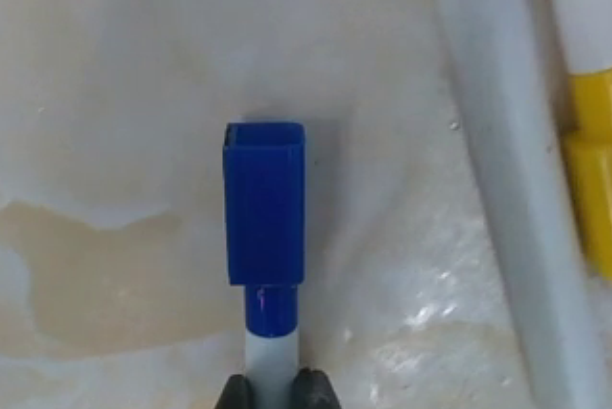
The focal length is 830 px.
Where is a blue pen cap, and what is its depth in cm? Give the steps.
Location: (265, 144)
Edges: (263, 123), (263, 336)
Size in the image = 336 - 123 = 213 px
Actual size ≈ 3.4 cm
Depth = focal length × actual size / size in the image = 830 × 3.4 / 213 = 13.2 cm
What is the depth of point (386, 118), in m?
0.135
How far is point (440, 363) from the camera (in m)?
0.155
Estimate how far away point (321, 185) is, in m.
0.139
